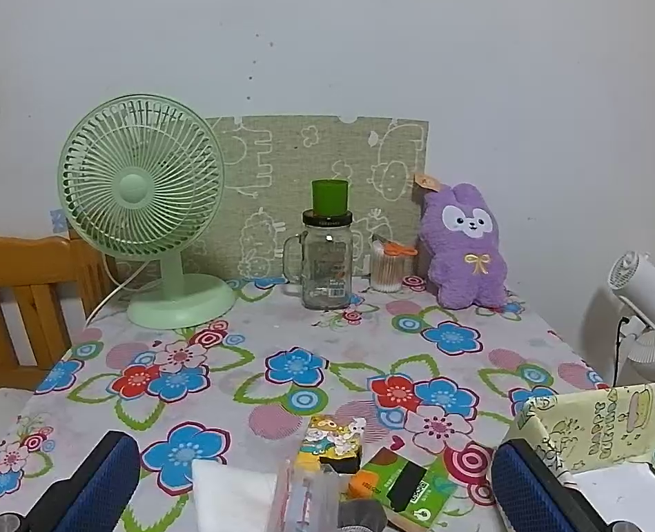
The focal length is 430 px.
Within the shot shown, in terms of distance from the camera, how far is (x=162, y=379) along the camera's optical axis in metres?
0.450

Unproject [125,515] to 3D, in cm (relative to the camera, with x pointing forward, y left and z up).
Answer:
(26.7, 16.1, -19.4)

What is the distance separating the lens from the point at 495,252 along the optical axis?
65.4 centimetres

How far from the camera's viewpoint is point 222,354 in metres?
0.509

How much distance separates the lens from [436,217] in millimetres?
678

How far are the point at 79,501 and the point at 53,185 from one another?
0.756 meters

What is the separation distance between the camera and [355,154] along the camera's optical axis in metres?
0.706

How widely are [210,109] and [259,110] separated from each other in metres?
0.081

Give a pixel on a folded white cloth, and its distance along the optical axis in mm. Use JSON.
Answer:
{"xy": [234, 501], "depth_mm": 236}

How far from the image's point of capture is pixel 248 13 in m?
0.603

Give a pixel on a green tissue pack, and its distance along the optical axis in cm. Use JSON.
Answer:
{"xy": [402, 486], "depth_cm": 28.4}

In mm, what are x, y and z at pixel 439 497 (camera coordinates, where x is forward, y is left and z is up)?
(274, -85, -170)

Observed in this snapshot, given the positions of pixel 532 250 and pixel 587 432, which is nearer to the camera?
pixel 587 432

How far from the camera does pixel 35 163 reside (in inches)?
24.76

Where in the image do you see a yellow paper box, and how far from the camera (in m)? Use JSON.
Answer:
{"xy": [619, 452], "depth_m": 0.286}

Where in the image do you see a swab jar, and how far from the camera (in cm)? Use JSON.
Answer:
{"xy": [389, 270], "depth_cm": 69.0}

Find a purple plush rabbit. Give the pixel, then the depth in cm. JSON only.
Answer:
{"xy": [464, 257], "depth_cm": 63.9}

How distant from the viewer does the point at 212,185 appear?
503mm

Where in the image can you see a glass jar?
(326, 262)

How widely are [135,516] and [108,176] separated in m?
0.370

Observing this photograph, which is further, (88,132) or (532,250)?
(532,250)

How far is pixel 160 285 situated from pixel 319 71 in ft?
1.424
